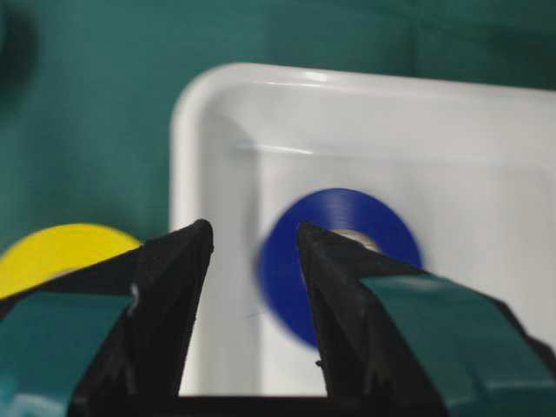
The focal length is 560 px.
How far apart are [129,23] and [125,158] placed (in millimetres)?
69

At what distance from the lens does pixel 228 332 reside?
9.89 inches

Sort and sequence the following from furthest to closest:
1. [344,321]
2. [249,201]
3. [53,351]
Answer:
[249,201]
[344,321]
[53,351]

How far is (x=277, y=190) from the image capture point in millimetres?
271

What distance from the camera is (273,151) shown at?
10.81 inches

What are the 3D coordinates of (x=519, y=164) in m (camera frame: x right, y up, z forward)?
(0.129, 0.027, 0.297)

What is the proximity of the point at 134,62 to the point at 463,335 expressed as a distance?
0.235 meters

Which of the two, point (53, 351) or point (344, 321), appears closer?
point (53, 351)

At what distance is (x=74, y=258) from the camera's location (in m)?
0.232

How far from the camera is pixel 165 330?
123mm

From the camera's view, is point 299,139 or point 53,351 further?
point 299,139

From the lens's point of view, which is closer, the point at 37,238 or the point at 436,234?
the point at 37,238

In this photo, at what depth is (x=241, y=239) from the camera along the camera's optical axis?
0.860 feet

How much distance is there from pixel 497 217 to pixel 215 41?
0.170 meters

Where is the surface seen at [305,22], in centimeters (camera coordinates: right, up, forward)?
(1.6, 10.2, 29.6)

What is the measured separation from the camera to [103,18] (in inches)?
10.85

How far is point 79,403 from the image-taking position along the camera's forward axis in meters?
0.077

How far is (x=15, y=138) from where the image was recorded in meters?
0.256

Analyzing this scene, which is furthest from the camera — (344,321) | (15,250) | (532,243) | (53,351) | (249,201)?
(532,243)

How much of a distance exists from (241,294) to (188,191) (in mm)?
60

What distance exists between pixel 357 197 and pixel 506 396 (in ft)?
0.691

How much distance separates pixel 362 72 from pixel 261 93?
0.251 feet

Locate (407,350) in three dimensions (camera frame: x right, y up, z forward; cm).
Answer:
(1.8, -1.9, 7.8)
